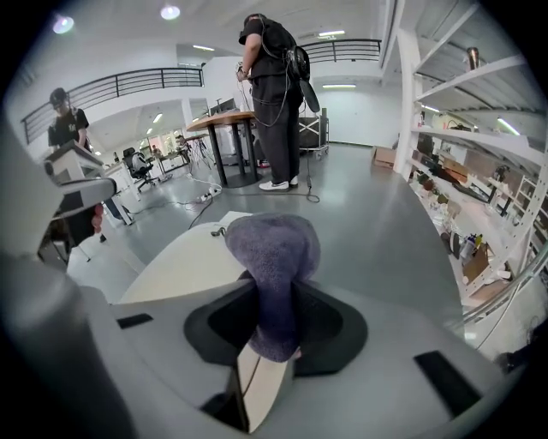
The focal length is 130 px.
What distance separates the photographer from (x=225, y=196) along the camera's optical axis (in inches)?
50.19

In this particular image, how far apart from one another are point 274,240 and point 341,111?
19.083ft

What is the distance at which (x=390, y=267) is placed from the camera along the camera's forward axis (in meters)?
0.474

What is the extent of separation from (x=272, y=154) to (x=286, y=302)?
107.8cm

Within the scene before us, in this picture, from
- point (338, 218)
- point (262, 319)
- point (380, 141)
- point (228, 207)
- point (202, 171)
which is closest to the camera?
point (262, 319)

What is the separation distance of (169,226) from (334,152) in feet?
11.460

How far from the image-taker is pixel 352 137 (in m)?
4.051

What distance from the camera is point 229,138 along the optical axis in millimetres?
2175

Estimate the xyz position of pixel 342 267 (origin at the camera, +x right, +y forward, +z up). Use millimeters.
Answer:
(311, 537, -240)

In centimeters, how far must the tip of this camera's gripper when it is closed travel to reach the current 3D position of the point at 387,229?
92.9

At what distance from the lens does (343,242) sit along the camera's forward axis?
0.656 metres

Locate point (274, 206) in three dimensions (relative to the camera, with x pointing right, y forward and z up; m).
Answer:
(-0.006, 1.031, 0.074)

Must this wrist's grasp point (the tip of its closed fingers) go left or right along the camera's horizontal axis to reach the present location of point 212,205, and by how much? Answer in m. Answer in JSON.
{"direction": "left", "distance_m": 0.584}

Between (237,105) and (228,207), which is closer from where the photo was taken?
(228,207)

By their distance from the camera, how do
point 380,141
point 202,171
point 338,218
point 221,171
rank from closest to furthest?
point 338,218 < point 221,171 < point 202,171 < point 380,141

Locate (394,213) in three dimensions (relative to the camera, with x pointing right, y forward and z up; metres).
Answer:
(0.931, 0.796, 0.018)

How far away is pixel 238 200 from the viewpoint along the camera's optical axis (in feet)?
3.873

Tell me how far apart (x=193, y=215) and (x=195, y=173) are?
1.894 m

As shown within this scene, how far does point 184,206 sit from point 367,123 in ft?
19.078

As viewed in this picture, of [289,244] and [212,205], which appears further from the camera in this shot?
[212,205]

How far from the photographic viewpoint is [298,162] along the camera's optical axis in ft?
3.856

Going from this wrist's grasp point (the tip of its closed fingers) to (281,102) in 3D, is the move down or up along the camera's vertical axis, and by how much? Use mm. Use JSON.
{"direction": "up", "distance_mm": 866}

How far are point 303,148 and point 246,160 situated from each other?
112.9 centimetres

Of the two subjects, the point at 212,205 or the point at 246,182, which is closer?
the point at 212,205

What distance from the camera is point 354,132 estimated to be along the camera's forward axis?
12.780 feet

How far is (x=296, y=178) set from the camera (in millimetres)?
1272

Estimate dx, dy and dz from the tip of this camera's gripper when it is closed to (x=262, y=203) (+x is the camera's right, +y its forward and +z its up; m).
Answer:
(-0.101, 0.977, 0.153)
